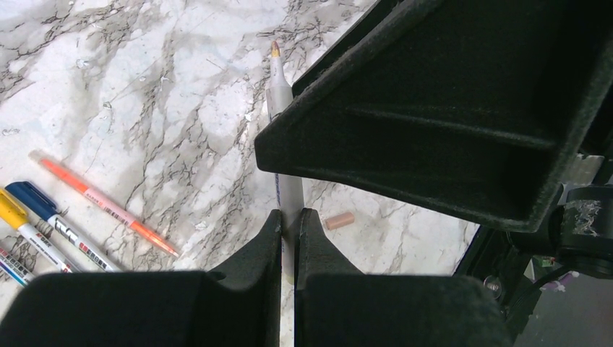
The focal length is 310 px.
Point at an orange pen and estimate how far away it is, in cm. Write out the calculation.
Location: (56, 169)
Edge pixels: (33, 152), (178, 255)
Size in the image = √((178 − 33)² + (255 − 152)²) = 178 px
Physical size ≈ 15.5 cm
Depth = focal length × physical size ÷ size in the image = 310 × 15.5 ÷ 178 = 27.0 cm
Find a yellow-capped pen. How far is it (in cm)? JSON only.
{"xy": [45, 249], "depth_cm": 26.4}
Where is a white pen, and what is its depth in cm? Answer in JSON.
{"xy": [32, 198], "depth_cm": 26.5}
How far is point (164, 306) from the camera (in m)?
0.032
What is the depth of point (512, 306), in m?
0.403
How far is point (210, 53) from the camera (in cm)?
33.0
